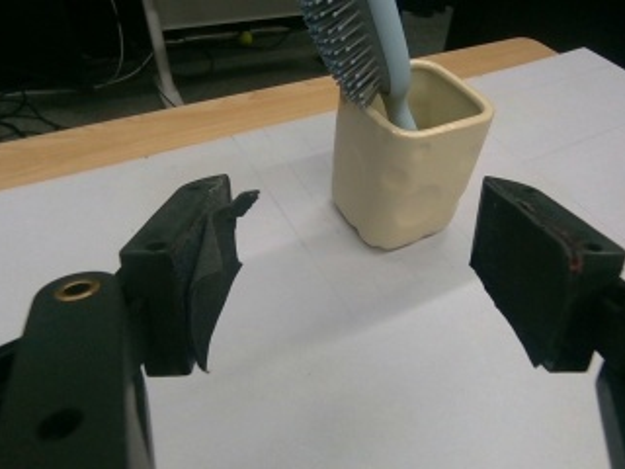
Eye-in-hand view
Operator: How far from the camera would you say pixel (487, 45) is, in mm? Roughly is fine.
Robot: 612 mm
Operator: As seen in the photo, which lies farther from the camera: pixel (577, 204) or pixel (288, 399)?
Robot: Pixel (577, 204)
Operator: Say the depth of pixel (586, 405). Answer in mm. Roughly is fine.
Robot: 246 mm
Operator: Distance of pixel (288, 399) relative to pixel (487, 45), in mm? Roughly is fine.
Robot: 591 mm
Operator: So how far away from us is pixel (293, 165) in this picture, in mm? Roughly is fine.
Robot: 383 mm
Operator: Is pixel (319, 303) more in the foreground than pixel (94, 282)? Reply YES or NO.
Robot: NO
